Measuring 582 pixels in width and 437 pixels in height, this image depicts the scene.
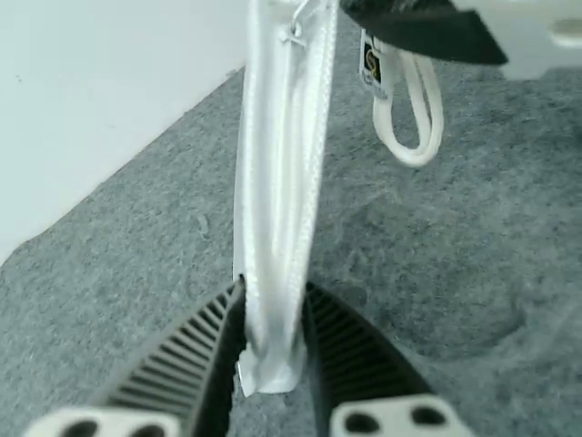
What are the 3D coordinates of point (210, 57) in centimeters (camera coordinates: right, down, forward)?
(-7.6, -15.8, 39.0)

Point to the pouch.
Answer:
[278,182]

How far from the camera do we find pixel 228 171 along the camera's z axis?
0.318m

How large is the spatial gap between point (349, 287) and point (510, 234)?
93 millimetres

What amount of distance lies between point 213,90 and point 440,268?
272mm

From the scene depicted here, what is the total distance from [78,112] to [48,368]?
21.2 cm

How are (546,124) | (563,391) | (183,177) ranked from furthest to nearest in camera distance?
(183,177), (546,124), (563,391)

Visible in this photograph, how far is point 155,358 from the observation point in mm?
92

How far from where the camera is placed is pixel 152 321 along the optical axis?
28.6 centimetres

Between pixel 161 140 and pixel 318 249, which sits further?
pixel 161 140

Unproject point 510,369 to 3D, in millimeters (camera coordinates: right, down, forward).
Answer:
(107, 70, 200)

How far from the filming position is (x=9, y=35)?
30.9cm

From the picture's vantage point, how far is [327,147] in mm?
294

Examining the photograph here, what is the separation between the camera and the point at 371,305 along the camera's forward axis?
237 millimetres

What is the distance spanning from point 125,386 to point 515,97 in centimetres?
27.1

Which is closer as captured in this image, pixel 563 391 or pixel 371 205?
pixel 563 391

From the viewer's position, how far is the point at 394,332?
0.742 ft

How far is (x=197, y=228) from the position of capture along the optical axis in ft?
1.002
